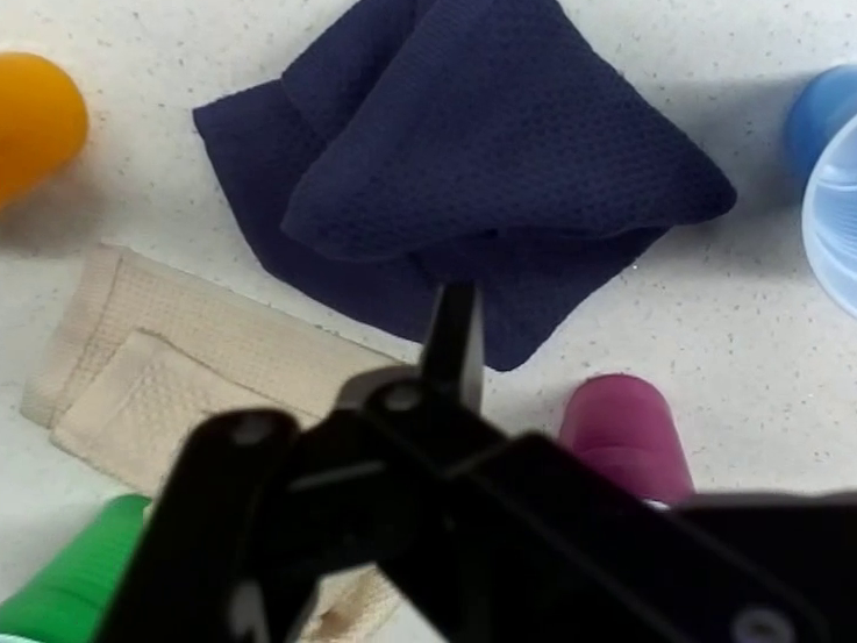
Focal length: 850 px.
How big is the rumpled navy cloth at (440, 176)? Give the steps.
Actual size ≈ 18.4 cm
Edge pixels: (297, 288), (598, 55)
Size in the image = √((598 - 297)² + (288 - 55)²) = 381 px
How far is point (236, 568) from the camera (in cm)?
8.6
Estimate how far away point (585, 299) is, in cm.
43.5
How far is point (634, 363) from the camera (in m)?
0.444
